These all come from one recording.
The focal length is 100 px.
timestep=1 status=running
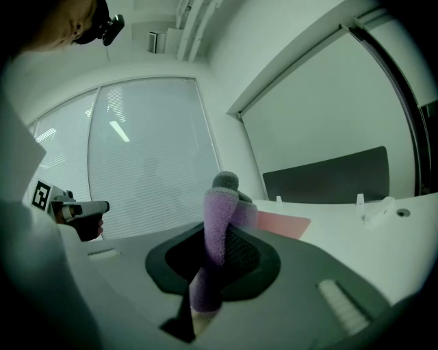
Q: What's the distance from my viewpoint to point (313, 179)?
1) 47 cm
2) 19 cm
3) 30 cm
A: 1) 47 cm
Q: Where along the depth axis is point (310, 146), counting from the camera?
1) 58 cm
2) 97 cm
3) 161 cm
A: 1) 58 cm
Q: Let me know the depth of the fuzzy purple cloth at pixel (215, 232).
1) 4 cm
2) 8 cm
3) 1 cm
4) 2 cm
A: 2) 8 cm
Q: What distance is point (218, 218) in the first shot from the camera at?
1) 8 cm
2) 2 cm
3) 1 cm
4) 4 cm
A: 1) 8 cm
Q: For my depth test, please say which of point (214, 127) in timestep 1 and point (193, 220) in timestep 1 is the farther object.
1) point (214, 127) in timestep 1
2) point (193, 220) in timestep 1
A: 1) point (214, 127) in timestep 1
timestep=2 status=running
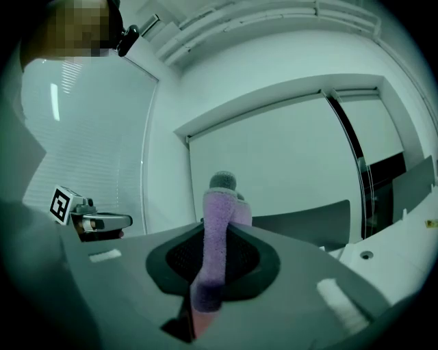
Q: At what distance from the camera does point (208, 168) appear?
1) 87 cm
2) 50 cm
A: 1) 87 cm
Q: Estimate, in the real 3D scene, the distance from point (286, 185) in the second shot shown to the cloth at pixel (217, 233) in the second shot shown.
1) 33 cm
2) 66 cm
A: 2) 66 cm
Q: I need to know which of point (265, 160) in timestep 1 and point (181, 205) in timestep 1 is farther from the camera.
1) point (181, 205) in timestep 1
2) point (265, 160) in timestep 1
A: 2) point (265, 160) in timestep 1
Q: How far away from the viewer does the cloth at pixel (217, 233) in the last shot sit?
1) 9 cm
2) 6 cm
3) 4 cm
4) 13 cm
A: 1) 9 cm
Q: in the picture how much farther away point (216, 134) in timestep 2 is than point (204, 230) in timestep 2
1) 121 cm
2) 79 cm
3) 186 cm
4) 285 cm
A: 2) 79 cm
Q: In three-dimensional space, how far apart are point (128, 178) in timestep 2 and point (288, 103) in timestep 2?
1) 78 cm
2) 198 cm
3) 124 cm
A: 3) 124 cm
